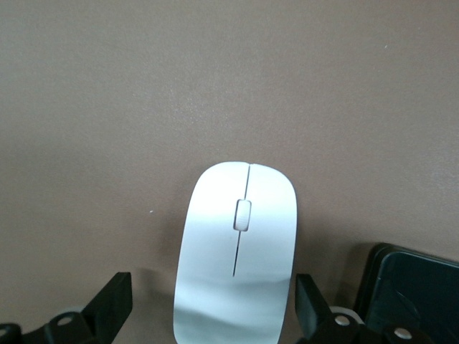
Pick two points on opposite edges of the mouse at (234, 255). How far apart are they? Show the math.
Physical size ≈ 5.8 cm
Endpoints: (181, 249), (292, 263)
Apparent size = √((292 - 181)² + (263 - 249)²) = 112 px
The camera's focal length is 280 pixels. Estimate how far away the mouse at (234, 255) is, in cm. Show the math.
Depth = focal length · physical size / apparent size = 280 · 5.8 / 112 = 14.5 cm
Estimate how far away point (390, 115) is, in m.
0.159
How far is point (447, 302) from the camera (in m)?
0.146
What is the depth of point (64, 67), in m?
0.168
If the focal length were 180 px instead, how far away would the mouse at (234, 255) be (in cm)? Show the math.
Depth = focal length · physical size / apparent size = 180 · 5.8 / 112 = 9.3 cm
